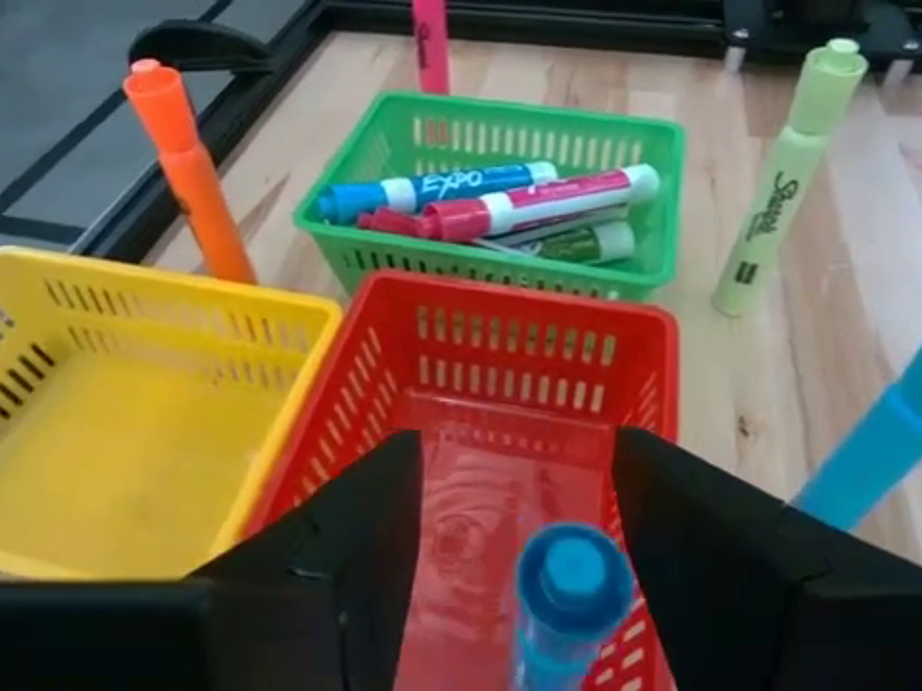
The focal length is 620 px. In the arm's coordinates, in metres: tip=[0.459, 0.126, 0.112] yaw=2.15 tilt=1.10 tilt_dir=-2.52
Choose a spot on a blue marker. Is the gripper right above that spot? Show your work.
Blue marker: pixel (569, 574)
Going straight down, the gripper lands at: (532, 665)
Gap right in the image ~ 0.005 m
Gap up in the image ~ -0.021 m (measured parallel to the ground, though from here the point appears above the landing spot)
Image right, in the arm's axes = (cos(yaw), sin(yaw)) = (cos(2.15), sin(2.15)) = (-0.547, 0.837)
Image up, in the arm's axes = (-sin(yaw), cos(yaw)) = (-0.837, -0.547)
Move = gap right * image right + gap up * image up = 0.005 * (-0.547, 0.837) + (-0.021) * (-0.837, -0.547) = (0.015, 0.016) m
New position = tip + move = (0.459, 0.126) + (0.015, 0.016) = (0.474, 0.142) m
Distance to move = sqrt(0.015**2 + 0.016**2) = 0.022 m
Lined up (within 0.02 m)? 0.022 >= 0.02, so no
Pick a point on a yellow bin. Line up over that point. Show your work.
Yellow bin: pixel (41, 423)
Going straight down, the gripper lands at: (532, 665)
Gap right in the image ~ -0.196 m
Gap up in the image ~ 0.091 m
Image right, in the arm's axes = (cos(yaw), sin(yaw)) = (cos(2.15), sin(2.15)) = (-0.547, 0.837)
Image up, in the arm's axes = (-sin(yaw), cos(yaw)) = (-0.837, -0.547)
Move = gap right * image right + gap up * image up = -0.196 * (-0.547, 0.837) + 0.091 * (-0.837, -0.547) = (0.031, -0.214) m
New position = tip + move = (0.459, 0.126) + (0.031, -0.214) = (0.490, -0.088) m
Distance to move = sqrt(0.031**2 + (-0.214)**2) = 0.216 m
Lined up before moving (within 0.02 m)? 0.216 >= 0.02, so no
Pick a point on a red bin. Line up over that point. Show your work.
Red bin: pixel (542, 336)
Going straight down, the gripper lands at: (532, 665)
Gap right in the image ~ 0.011 m
Gap up in the image ~ 0.101 m
Image right, in the arm's axes = (cos(yaw), sin(yaw)) = (cos(2.15), sin(2.15)) = (-0.547, 0.837)
Image up, in the arm's axes = (-sin(yaw), cos(yaw)) = (-0.837, -0.547)
Move = gap right * image right + gap up * image up = 0.011 * (-0.547, 0.837) + 0.101 * (-0.837, -0.547) = (-0.091, -0.046) m
New position = tip + move = (0.459, 0.126) + (-0.091, -0.046) = (0.368, 0.080) m
Distance to move = sqrt((-0.091)**2 + (-0.046)**2) = 0.102 m
Lined up before moving (within 0.02 m)? 0.102 >= 0.02, so no
